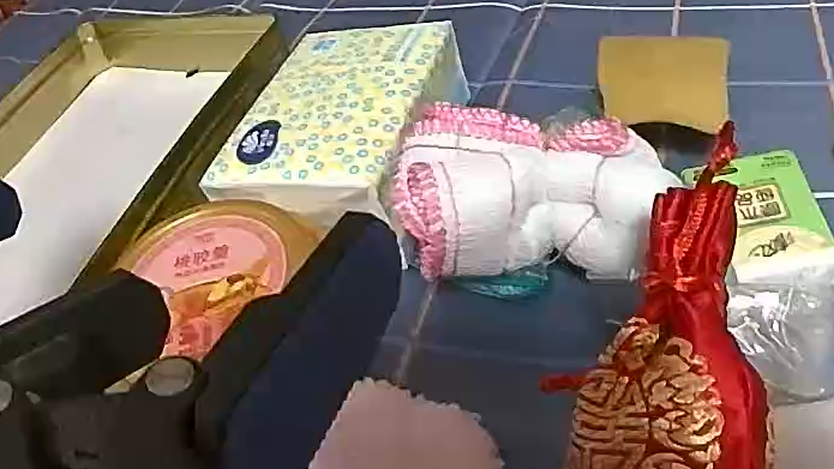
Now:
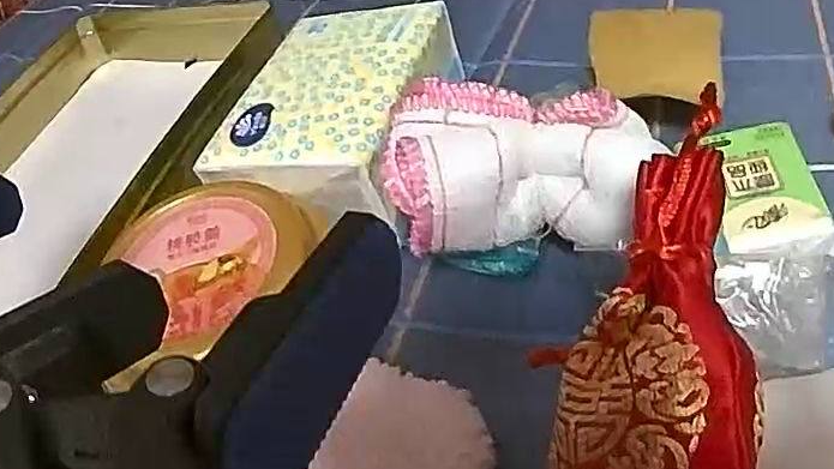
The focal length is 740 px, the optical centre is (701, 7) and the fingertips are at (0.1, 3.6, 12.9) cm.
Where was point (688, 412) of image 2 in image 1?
[703, 441]
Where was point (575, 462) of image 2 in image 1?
out of view
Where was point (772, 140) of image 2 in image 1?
[778, 169]
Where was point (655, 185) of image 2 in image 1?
[671, 218]
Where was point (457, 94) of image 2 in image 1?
[470, 119]
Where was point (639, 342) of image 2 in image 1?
[654, 372]
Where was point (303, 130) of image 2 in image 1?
[311, 149]
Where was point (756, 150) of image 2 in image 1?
[763, 178]
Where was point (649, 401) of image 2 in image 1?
[665, 430]
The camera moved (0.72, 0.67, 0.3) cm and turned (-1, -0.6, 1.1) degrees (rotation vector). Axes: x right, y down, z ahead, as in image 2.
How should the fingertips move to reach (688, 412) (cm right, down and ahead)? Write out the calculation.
Same point in image 1: (703, 441)
Lens distortion: too large to triangulate
Depth: about 15.5 cm
Right of the camera: about -0.3 cm
Down from the camera: about 9.5 cm
Offset = (right, down, depth) - fingertips = (-0.3, 9.5, 15.5) - (0.1, 3.6, 12.9) = (-0.4, 5.9, 2.6) cm
Between the fingers? no
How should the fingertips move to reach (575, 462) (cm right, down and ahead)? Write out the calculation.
Same point in image 1: out of view, so can't triangulate
Depth: about 15.7 cm
Right of the camera: about -3.1 cm
Down from the camera: about 11.3 cm
Offset = (right, down, depth) - fingertips = (-3.1, 11.3, 15.7) - (0.1, 3.6, 12.9) = (-3.2, 7.7, 2.8) cm
Between the fingers? no
